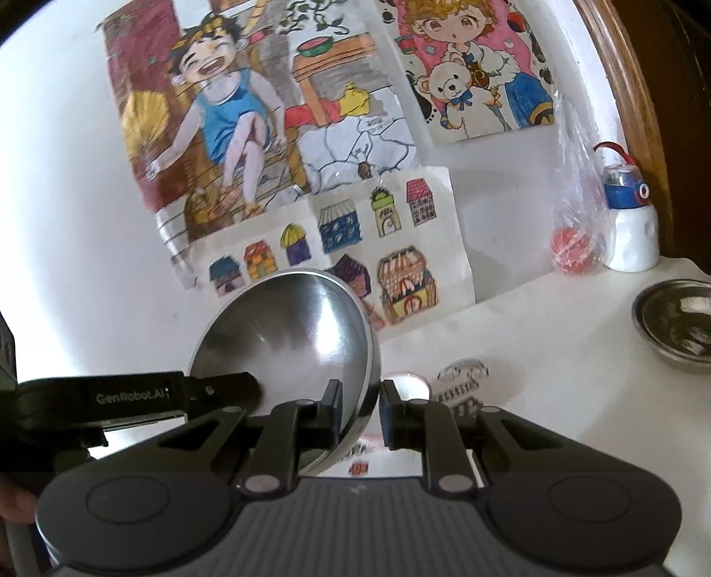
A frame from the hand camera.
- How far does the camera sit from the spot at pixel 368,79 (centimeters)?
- About 36.0 cm.
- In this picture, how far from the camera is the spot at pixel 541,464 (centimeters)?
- About 5.7 cm.
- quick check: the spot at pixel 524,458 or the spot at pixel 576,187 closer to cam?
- The spot at pixel 524,458.
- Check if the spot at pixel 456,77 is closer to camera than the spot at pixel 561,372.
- No.
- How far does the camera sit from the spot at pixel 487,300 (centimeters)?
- About 48.3 cm.
